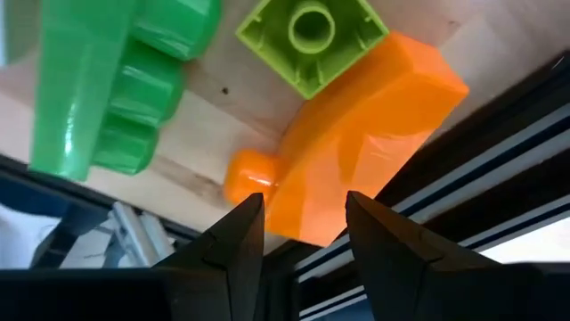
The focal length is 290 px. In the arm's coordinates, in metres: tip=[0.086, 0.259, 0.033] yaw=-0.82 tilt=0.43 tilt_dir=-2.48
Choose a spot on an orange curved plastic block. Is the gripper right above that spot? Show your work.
Orange curved plastic block: pixel (357, 152)
Where the gripper would land: (310, 184)
Gap right in the picture: about 0.016 m
Gap up in the picture: about 0.018 m
Picture right, in the arm's axes = (cos(yaw), sin(yaw)) = (cos(-0.82), sin(-0.82)) = (0.682, -0.731)
Picture up, in the arm's axes = (-sin(yaw), cos(yaw)) = (0.731, 0.682)
Move = gap right * picture right + gap up * picture up = 0.016 * (0.682, -0.731) + 0.018 * (0.731, 0.682) = (0.024, 0.001) m
Target = tip + move = (0.086, 0.259) + (0.024, 0.001) = (0.110, 0.260) m
Length of the move = sqrt(0.024^2 + 0.001^2) = 0.024 m
Lined up (within 0.02 m)? 0.024 >= 0.02, so no
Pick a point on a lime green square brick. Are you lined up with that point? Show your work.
Lime green square brick: pixel (311, 36)
Where the gripper would land: (310, 184)
Gap right in the picture: about -0.003 m
Gap up in the picture: about 0.055 m
Picture right, in the arm's axes = (cos(yaw), sin(yaw)) = (cos(-0.82), sin(-0.82)) = (0.682, -0.731)
Picture up, in the arm's axes = (-sin(yaw), cos(yaw)) = (0.731, 0.682)
Move = gap right * picture right + gap up * picture up = -0.003 * (0.682, -0.731) + 0.055 * (0.731, 0.682) = (0.038, 0.040) m
Target = tip + move = (0.086, 0.259) + (0.038, 0.040) = (0.124, 0.299) m
Length of the move = sqrt(0.038^2 + 0.040^2) = 0.055 m
Lined up (within 0.02 m)? 0.055 >= 0.02, so no
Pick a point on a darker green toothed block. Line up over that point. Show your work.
Darker green toothed block: pixel (106, 80)
Where the gripper would land: (310, 184)
Gap right in the picture: about -0.067 m
Gap up in the picture: about 0.044 m
Picture right, in the arm's axes = (cos(yaw), sin(yaw)) = (cos(-0.82), sin(-0.82)) = (0.682, -0.731)
Picture up, in the arm's axes = (-sin(yaw), cos(yaw)) = (0.731, 0.682)
Move = gap right * picture right + gap up * picture up = -0.067 * (0.682, -0.731) + 0.044 * (0.731, 0.682) = (-0.014, 0.079) m
Target = tip + move = (0.086, 0.259) + (-0.014, 0.079) = (0.072, 0.338) m
Length of the move = sqrt((-0.014)^2 + 0.079^2) = 0.080 m
Lined up before the move (within 0.02 m)? 0.080 >= 0.02, so no
